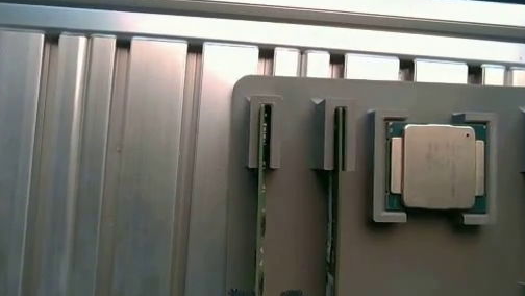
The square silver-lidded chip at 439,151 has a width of 38 mm.
